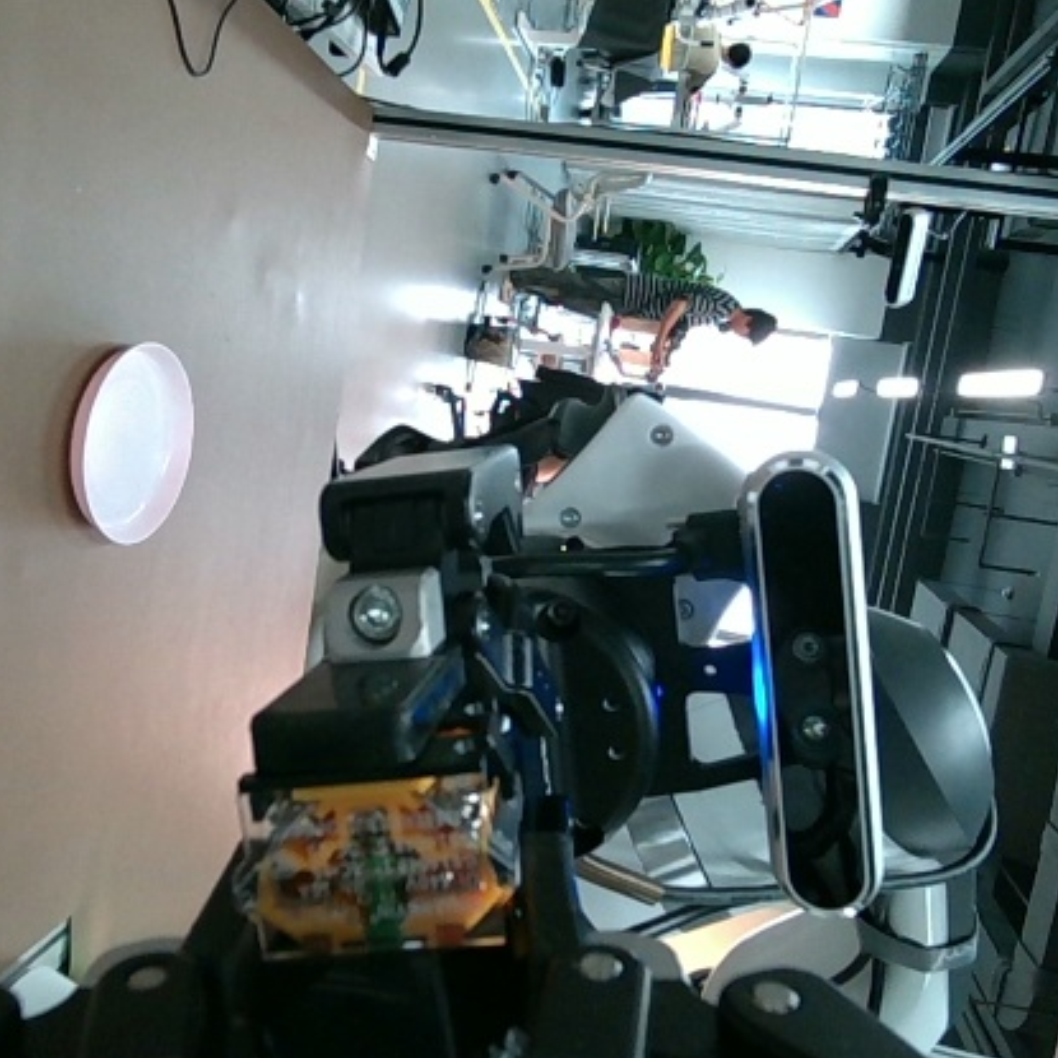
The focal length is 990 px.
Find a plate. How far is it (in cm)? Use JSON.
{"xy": [136, 414], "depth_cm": 90.3}
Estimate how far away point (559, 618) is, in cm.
25.4
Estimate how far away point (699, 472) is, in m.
0.332
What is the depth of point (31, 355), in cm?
75.6
